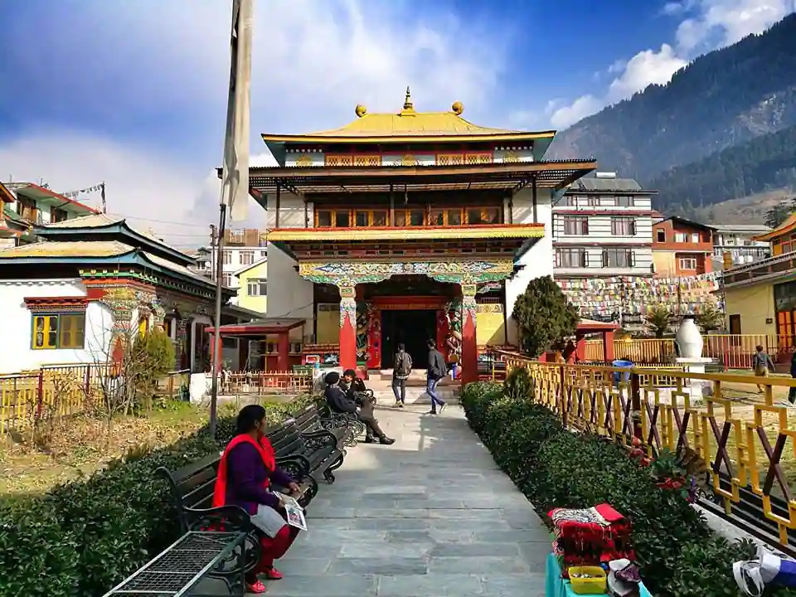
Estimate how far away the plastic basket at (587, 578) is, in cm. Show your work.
Endpoints: (569, 580), (606, 580)
Physical size ≈ 18.2 cm
Size in the image = 606 - 569 = 37 px
Focal length ≈ 590 px
Depth = focal length * physical size / size in the image = 590 * 18.2 / 37 = 290.2 cm
